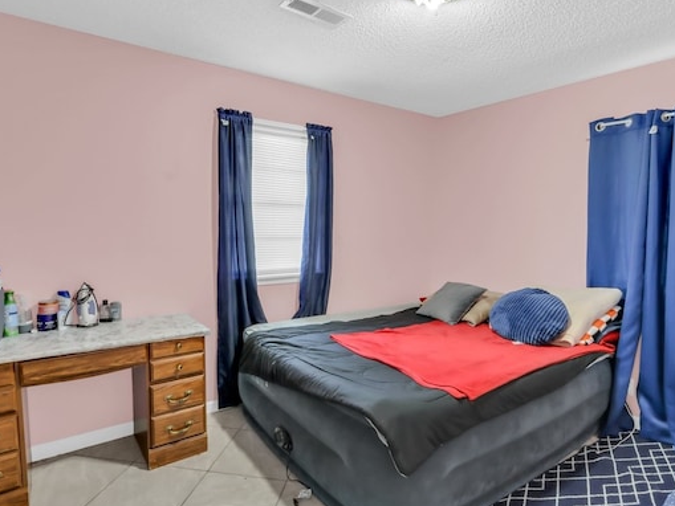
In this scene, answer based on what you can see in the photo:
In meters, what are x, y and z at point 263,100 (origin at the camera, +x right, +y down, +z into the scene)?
(-0.56, -1.14, 3.16)

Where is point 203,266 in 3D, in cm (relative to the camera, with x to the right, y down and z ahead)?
(-95, 10, 294)

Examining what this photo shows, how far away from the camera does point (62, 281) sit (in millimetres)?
2420

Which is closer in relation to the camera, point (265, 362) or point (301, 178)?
point (265, 362)

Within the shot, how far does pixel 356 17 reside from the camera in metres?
2.28

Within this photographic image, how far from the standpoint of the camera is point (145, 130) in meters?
2.68

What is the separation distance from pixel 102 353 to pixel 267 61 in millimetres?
2083

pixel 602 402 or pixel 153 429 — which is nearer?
pixel 153 429

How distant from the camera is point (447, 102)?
3786 millimetres

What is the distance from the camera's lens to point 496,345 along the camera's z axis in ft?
8.71

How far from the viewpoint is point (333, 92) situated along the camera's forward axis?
3523 millimetres

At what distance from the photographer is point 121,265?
2.62 m

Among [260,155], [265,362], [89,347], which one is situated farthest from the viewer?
[260,155]

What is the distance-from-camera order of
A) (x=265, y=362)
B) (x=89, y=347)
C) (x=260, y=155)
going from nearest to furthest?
(x=89, y=347)
(x=265, y=362)
(x=260, y=155)

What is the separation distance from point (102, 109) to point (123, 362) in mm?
1505

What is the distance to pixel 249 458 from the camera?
2.40 m

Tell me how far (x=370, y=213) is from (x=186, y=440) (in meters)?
2.39

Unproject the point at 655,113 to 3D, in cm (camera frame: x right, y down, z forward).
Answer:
(200, -88, 269)

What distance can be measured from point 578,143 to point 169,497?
3523 millimetres

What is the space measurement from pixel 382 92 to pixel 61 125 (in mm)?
2321

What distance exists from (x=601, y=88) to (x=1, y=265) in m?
4.00

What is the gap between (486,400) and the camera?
75.6 inches
